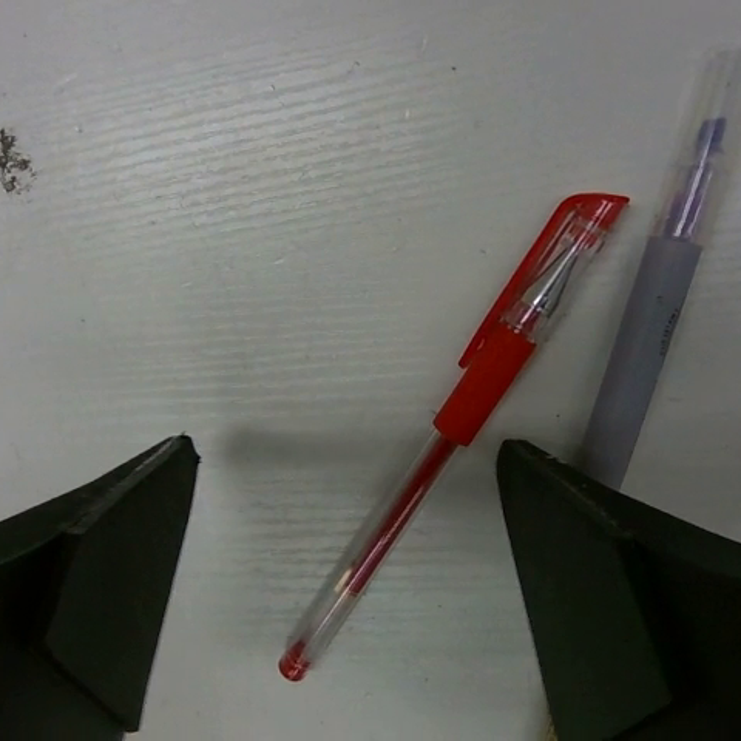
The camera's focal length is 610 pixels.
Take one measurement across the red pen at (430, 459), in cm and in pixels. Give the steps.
Actual size ≈ 14.9 cm
Opposite edges: (290, 678), (601, 193)
Size in pixels = √((601 - 290)² + (678 - 193)²) = 576 px
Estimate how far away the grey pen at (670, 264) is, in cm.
12.7
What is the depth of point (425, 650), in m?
0.165
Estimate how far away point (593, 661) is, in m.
0.094
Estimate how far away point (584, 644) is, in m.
0.098
